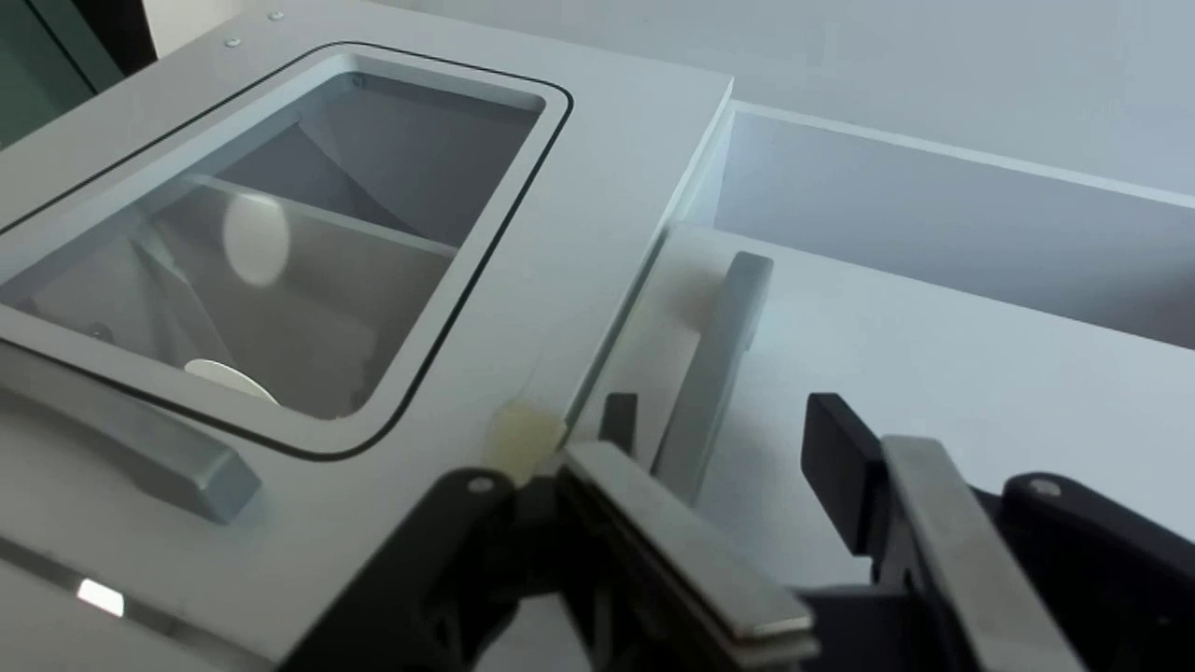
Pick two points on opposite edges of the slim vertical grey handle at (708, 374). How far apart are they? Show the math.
Real size ≈ 1.4 cm
Edge pixels: (688, 367), (734, 383)
Apparent size = √((734 - 688)² + (383 - 367)²) = 49 px
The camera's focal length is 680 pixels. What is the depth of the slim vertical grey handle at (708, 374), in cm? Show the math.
Distance from the camera = focal length · real size / apparent size = 680 · 1.4 / 49 = 19.4 cm
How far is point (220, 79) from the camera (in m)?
0.310
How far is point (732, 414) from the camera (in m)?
0.205
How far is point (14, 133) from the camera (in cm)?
133.7
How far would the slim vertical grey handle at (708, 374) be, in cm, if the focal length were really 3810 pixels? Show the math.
Distance from the camera = focal length · real size / apparent size = 3810 · 1.4 / 49 = 108.9 cm
